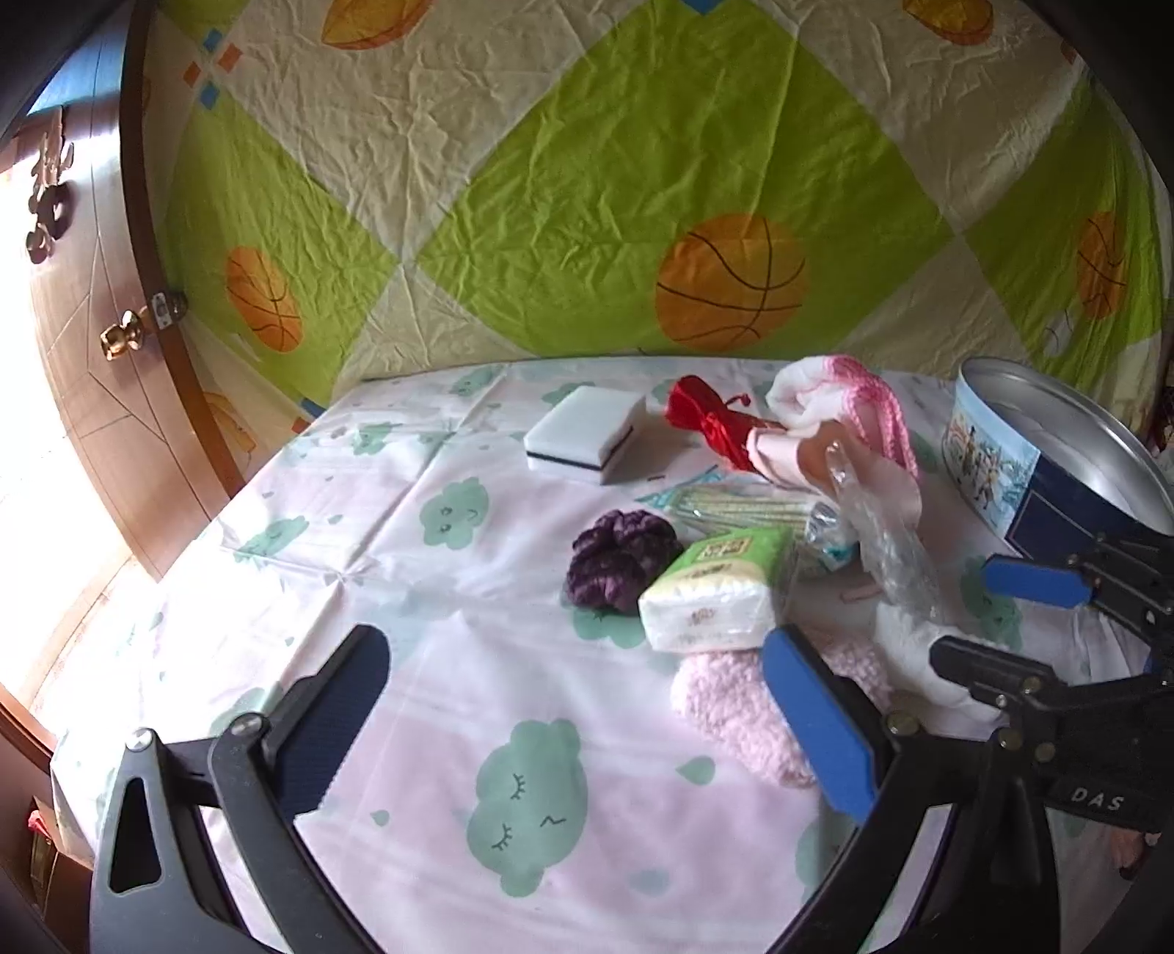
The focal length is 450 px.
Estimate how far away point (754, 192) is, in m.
0.294
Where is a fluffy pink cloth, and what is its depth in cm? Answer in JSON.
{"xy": [719, 690], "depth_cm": 13.8}
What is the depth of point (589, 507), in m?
0.272
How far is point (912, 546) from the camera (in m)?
0.153
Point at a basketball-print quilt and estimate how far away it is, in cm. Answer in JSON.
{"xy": [385, 187], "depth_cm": 33.4}
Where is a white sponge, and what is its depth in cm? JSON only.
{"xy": [585, 435], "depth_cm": 29.3}
